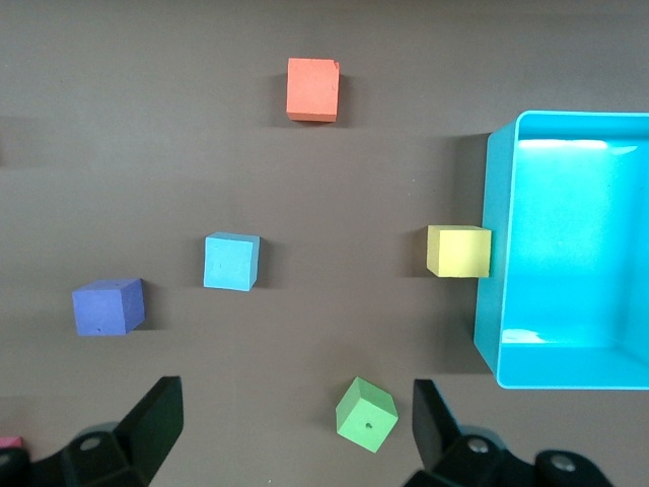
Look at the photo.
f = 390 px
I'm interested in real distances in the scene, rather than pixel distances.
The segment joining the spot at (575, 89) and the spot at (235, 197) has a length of 47 cm.
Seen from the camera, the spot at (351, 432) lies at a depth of 52 cm.
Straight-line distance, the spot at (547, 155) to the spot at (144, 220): 55 cm.
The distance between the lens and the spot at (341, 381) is 57 cm.
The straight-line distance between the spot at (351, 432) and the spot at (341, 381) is 7 cm.
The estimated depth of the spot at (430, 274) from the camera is 55 cm.
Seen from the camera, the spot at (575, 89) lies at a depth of 51 cm.
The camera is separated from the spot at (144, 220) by 54 cm.
